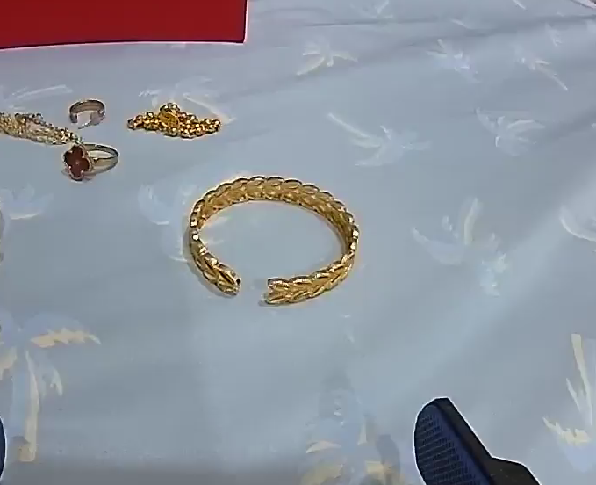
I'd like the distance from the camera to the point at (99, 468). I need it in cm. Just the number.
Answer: 12
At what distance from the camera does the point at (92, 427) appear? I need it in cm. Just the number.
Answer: 13
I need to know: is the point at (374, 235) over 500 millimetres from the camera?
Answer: Nope.
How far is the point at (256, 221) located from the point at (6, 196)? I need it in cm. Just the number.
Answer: 10
